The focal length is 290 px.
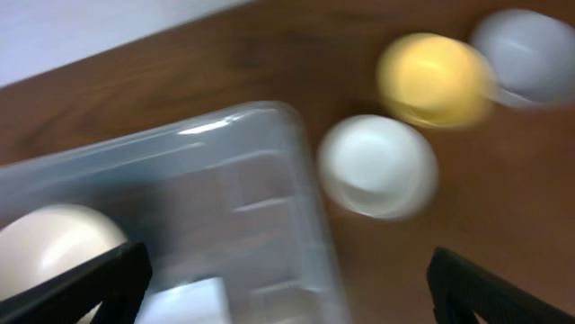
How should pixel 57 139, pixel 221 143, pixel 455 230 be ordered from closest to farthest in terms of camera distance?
pixel 221 143 < pixel 455 230 < pixel 57 139

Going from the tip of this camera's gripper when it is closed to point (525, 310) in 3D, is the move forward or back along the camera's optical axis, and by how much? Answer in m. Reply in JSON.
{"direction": "back", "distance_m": 0.039}

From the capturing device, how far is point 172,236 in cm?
38.3

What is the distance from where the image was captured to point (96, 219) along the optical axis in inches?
12.94

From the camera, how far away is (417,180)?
38.1cm

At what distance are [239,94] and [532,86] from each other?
40.1 cm

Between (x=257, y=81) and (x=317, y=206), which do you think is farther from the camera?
(x=257, y=81)

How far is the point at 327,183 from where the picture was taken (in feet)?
1.266

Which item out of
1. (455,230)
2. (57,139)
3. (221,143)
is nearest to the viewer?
(221,143)

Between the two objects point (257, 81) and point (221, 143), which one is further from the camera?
point (257, 81)

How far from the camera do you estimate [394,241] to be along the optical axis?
0.370m

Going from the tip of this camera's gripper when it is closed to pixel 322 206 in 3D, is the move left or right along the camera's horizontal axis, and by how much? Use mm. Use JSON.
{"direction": "right", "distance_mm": 50}

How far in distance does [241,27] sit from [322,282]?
0.373 metres

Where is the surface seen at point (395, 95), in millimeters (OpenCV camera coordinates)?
(153, -89, 400)

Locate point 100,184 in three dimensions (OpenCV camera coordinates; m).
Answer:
(-0.253, 0.032, 0.396)

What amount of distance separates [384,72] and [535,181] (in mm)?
242

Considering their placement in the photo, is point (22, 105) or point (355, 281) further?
point (22, 105)

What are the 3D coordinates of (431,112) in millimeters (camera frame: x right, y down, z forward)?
(199, -65, 393)

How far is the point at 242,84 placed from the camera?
415 mm

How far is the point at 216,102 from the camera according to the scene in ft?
1.353

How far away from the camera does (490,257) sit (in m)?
0.362

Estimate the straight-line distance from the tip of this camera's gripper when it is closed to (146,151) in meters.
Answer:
0.257

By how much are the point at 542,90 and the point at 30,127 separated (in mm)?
717

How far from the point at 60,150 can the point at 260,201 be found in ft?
0.967

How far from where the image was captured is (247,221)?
38.2 cm

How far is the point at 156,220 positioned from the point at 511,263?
45.6 cm

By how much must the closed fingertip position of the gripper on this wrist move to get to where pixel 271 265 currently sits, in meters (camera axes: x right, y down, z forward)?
(-0.017, 0.099, 0.277)
